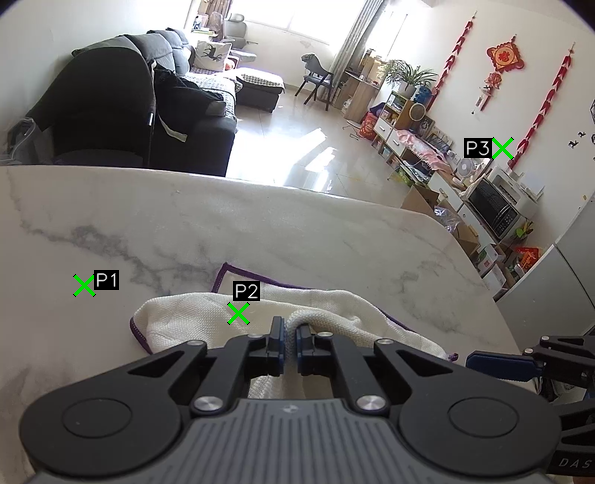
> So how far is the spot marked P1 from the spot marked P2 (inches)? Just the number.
5.7
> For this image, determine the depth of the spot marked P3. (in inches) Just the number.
70.1
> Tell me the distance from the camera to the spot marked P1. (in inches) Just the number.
7.7
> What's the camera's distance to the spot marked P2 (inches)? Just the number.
8.0
